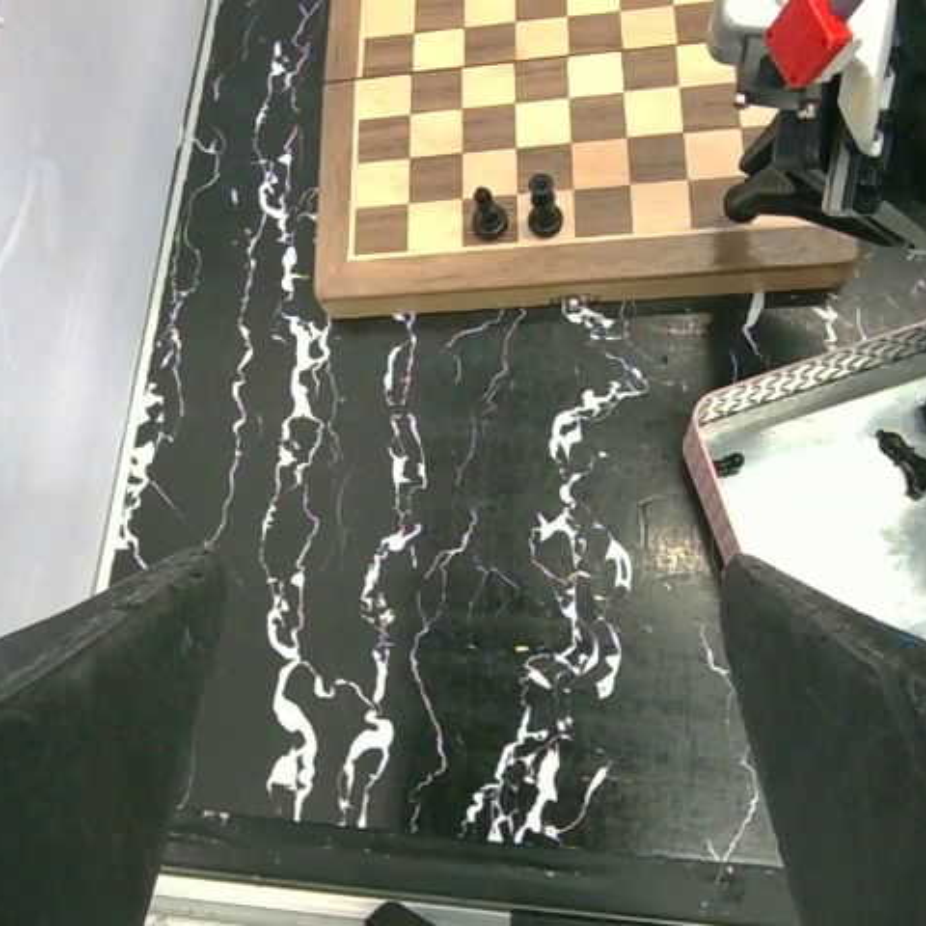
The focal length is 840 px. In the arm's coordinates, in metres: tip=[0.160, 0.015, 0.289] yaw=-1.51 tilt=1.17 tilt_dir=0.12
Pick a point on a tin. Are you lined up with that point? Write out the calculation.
Tin: at (780, 396)
Spot straight below the gripper: (554, 667)
Offset right in the image ≈ 0.117 m
Offset up in the image ≈ 0.132 m
Image right, in the arm's axes = (cos(yaw), sin(yaw)) = (cos(-1.51), sin(-1.51)) = (0.061, -0.998)
Image up, in the arm's axes = (-sin(yaw), cos(yaw)) = (0.998, 0.061)
Move = offset right × image right + offset up × image up = 0.117 × (0.061, -0.998) + 0.132 × (0.998, 0.061) = (0.139, -0.109) m
New position = tip + move = (0.160, 0.015) + (0.139, -0.109) = (0.299, -0.094) m
Distance to move = √(0.139² + (-0.109)²) = 0.177 m
Lined up (within 0.02 m)? 0.177 ≥ 0.02, so no
